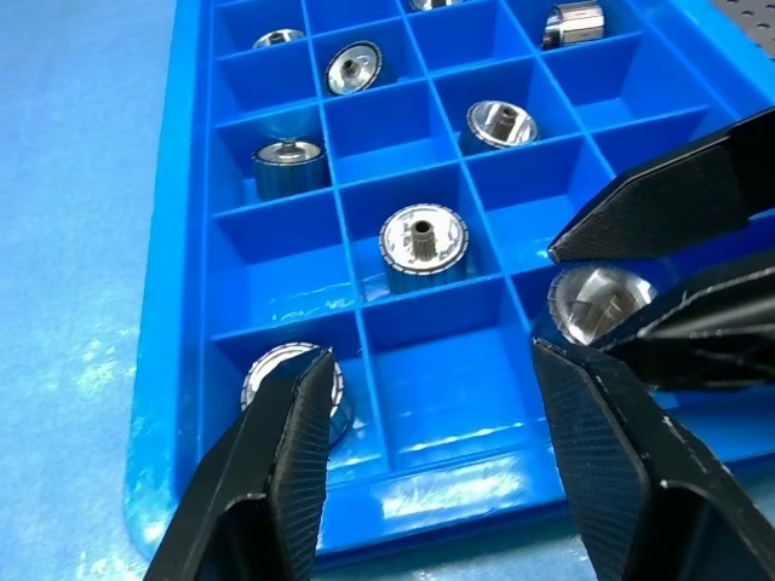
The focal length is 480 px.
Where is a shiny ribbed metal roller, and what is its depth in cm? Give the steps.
Location: (424, 239)
Opposite edges: (382, 254), (467, 236)
Size in the image = sqrt((467 - 382)^2 + (254 - 236)^2) = 87 px
True size: about 3.3 cm
Distance = focal length * true size / size in the image = 480 * 3.3 / 87 = 18.2 cm
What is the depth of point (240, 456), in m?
0.068
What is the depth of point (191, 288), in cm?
15.5
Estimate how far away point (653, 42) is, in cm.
20.9
